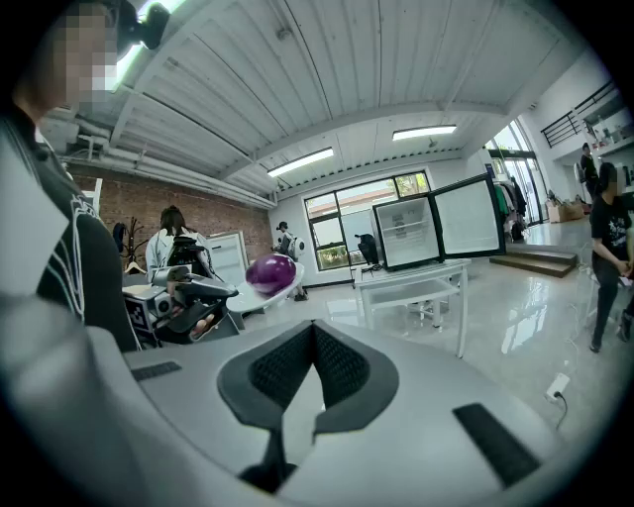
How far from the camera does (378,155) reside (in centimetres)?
314.0

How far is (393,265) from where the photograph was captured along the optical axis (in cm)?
98.8

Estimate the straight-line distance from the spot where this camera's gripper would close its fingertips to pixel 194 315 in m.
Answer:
0.221

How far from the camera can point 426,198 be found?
887 millimetres

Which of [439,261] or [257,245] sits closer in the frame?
[439,261]

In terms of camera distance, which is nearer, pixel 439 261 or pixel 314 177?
pixel 439 261

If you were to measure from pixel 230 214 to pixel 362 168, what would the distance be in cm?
346.0

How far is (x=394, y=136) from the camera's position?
1.879 m

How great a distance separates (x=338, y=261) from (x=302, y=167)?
2.496 meters

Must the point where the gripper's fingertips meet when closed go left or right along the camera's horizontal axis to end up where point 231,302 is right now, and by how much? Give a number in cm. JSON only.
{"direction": "left", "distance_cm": 12.4}

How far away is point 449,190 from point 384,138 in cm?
260.0

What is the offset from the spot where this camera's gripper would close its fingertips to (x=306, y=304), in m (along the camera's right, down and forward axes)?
(-0.176, 1.063, 2.860)

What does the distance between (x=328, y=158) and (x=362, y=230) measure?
191.2 centimetres

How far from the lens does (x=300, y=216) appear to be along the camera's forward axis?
419.5cm

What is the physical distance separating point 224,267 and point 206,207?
153.4cm

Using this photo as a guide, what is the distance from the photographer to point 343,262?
387.5cm

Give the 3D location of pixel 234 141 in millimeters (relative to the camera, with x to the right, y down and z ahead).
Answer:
(-1267, -1708, 1860)

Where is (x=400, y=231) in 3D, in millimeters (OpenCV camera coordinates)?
(714, -160, 1150)

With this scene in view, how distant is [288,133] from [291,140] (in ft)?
0.469

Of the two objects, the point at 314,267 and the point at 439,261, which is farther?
the point at 314,267

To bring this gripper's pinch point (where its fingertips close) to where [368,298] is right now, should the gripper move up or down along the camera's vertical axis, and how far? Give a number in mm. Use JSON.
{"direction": "down", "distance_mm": 275}

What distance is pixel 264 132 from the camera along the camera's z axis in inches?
74.20

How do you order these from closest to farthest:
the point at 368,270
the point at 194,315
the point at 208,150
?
the point at 194,315 → the point at 368,270 → the point at 208,150

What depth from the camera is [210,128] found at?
4.729 feet

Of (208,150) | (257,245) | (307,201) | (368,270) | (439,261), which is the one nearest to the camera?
(439,261)

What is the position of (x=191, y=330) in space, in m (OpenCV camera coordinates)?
(-0.190, 0.123, 0.175)

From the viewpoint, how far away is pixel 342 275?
3843 millimetres
